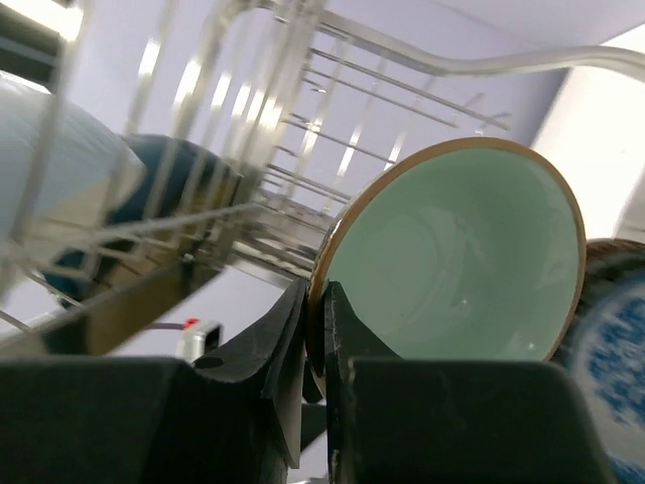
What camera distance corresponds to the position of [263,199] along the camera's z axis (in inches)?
13.77

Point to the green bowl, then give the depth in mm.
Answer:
(453, 272), 191 mm

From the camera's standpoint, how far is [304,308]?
0.12 metres

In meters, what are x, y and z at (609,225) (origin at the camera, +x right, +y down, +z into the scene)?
(0.296, -0.015, 0.416)

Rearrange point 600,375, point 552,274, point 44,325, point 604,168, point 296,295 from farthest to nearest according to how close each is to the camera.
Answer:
point 604,168 > point 600,375 > point 552,274 > point 44,325 > point 296,295

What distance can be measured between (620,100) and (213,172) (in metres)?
0.53

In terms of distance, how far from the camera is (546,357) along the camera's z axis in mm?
179

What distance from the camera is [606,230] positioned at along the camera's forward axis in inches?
16.46

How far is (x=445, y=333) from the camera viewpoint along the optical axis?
19.1 cm

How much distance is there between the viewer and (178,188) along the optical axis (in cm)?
18.7

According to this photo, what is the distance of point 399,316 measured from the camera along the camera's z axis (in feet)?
0.61

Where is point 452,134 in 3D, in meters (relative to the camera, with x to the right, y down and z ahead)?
(0.226, -0.194, 0.733)

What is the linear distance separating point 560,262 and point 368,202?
102 mm

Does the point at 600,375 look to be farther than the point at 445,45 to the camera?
No

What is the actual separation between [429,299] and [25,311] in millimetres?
835

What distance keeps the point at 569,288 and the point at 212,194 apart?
0.579 ft

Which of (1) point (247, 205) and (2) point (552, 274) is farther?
(1) point (247, 205)

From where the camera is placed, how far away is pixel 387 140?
29.23 inches
